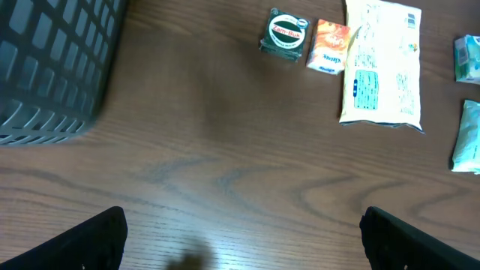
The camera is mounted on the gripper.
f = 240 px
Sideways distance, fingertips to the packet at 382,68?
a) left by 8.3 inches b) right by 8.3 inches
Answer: b
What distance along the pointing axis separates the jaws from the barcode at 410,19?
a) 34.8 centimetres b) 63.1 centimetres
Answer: a
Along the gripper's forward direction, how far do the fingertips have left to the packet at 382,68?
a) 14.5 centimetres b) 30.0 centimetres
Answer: b
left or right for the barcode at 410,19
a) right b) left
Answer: a
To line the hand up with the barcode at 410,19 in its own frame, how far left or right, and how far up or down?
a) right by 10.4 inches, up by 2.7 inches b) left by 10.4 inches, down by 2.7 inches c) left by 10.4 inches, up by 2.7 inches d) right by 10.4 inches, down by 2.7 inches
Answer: a
